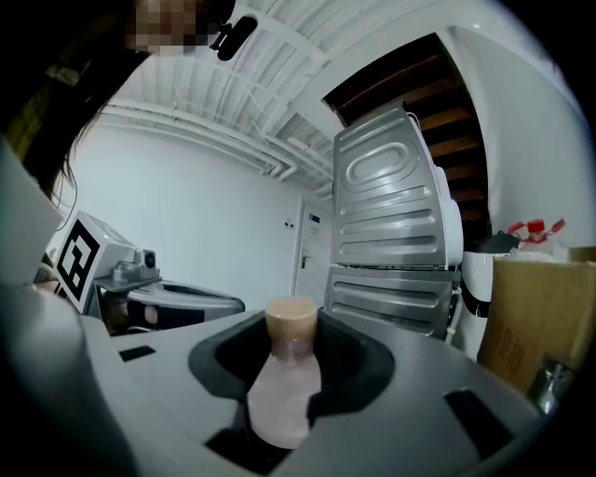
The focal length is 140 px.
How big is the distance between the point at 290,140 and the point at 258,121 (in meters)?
0.533

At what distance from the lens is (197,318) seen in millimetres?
93

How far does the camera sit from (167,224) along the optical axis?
1.250 meters

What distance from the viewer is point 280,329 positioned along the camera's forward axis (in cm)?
8.6

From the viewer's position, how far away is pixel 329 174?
206.0 cm

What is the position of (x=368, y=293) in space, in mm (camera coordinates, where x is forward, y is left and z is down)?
(487, -276, 205)

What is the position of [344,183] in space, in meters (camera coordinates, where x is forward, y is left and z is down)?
(0.679, -0.248, -0.296)

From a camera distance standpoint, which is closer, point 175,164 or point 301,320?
point 301,320

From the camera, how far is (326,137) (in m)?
1.653

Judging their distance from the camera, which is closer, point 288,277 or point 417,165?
point 417,165

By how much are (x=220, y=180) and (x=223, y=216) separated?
0.500m

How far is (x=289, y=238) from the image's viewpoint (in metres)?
2.230

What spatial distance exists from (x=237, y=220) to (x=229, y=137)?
3.504 ft

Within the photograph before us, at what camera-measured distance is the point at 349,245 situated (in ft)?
1.960

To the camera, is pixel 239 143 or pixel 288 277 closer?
pixel 239 143

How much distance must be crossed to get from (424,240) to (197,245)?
1898 millimetres

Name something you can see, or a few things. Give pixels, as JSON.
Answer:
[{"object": "bottle", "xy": [284, 374]}]

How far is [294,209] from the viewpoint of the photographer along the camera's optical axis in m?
2.349
